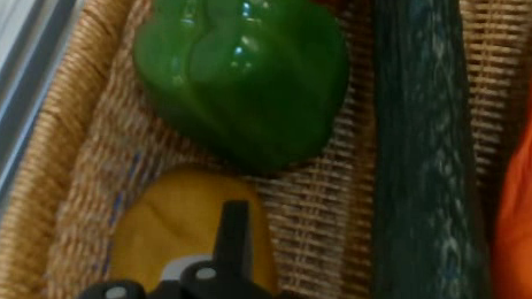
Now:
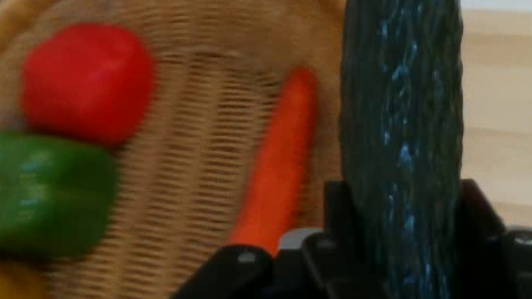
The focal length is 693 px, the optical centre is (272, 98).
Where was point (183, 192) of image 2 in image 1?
hidden
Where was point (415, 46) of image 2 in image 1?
out of view
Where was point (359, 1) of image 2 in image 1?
moved
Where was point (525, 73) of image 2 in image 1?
out of view
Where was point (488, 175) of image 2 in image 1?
out of view
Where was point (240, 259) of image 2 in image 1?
on the gripper
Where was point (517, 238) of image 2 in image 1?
on the gripper
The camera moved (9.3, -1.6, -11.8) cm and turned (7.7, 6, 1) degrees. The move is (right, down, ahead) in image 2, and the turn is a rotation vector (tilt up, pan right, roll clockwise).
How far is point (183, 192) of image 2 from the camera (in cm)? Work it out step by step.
Same point in image 1: hidden, so can't triangulate
Estimated depth ~ 42.4 cm
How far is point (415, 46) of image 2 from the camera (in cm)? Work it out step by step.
Same point in image 1: out of view, so can't triangulate
Estimated depth ~ 15.6 cm
